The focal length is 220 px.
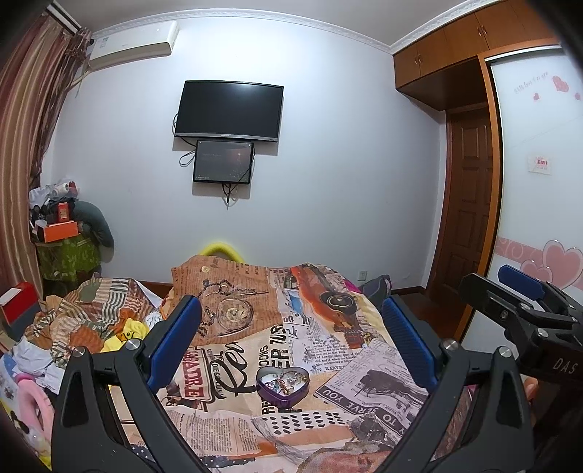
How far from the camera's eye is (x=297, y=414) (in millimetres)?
285

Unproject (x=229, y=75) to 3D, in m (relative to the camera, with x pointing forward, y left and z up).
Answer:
(1.304, 0.465, 1.183)

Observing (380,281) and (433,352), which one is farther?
(380,281)

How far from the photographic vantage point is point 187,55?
1173 millimetres

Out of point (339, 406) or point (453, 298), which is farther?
point (453, 298)

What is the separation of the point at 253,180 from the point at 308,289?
91.9cm

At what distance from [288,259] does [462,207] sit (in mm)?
1695

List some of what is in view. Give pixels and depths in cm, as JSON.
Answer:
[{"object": "orange car motif", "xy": [335, 302], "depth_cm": 86.4}, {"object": "printed pocket-watch motif", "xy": [235, 313], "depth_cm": 71.6}, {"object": "newspaper-print bedspread", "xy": [328, 364], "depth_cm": 43.7}, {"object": "smaller dark screen", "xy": [223, 162], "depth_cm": 138.6}, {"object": "black flat-screen television", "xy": [230, 109], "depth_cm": 131.4}, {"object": "purple heart-shaped metal tin", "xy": [283, 386], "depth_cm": 33.9}]

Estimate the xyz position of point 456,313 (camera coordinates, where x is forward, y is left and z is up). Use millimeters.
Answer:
(1593, -1564, -754)

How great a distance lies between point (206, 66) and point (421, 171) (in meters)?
2.107

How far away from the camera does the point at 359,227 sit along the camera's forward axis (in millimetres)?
1807

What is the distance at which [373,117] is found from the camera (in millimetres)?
1628

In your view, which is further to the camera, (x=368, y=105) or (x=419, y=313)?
(x=419, y=313)

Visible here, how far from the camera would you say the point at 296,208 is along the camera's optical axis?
1648 millimetres

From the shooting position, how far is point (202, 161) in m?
1.350

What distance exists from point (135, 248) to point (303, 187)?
4.508ft

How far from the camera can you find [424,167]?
185.5 cm

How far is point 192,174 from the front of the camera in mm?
1417
